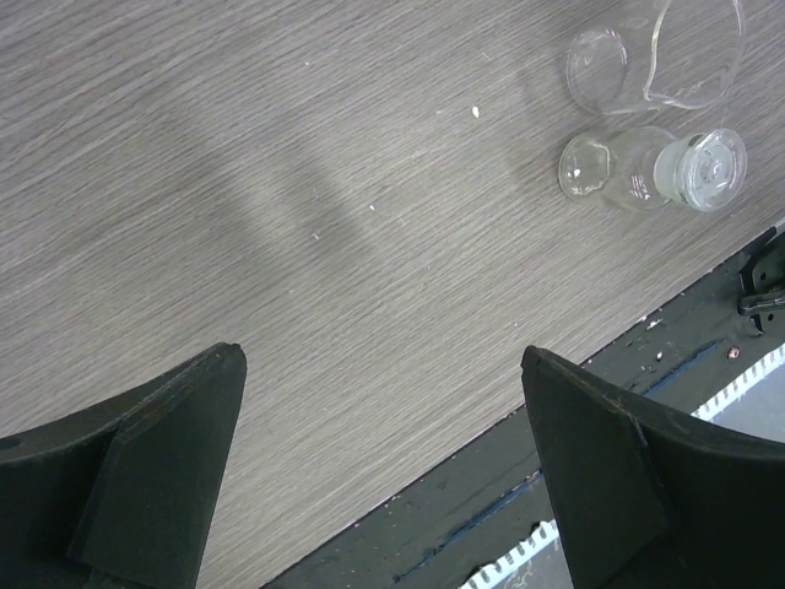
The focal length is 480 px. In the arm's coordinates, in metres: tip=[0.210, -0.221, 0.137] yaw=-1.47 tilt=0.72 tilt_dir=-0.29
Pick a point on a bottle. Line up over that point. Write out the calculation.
Bottle: at (642, 168)
Spot straight below the gripper: (311, 283)
Error right in the picture: about 0.159 m
Error up in the picture: about 0.062 m
Picture right, in the arm's axes = (cos(yaw), sin(yaw)) = (cos(-1.47), sin(-1.47)) = (0.101, -0.995)
Picture up, in the arm's axes = (-sin(yaw), cos(yaw)) = (0.995, 0.101)
Move = error right * picture right + error up * picture up = 0.159 * (0.101, -0.995) + 0.062 * (0.995, 0.101) = (0.078, -0.152) m
Goal = tip + move = (0.210, -0.221) + (0.078, -0.152) = (0.288, -0.373) m
Distance to move = sqrt(0.078^2 + (-0.152)^2) = 0.171 m
Lined up already (within 0.02 m)? 0.171 >= 0.02, so no
